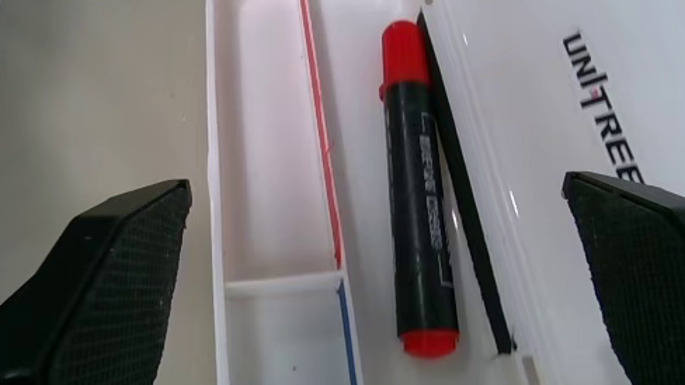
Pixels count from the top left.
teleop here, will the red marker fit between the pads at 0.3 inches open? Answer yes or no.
no
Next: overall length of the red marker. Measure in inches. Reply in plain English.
I'd put the red marker at 5.0 inches.
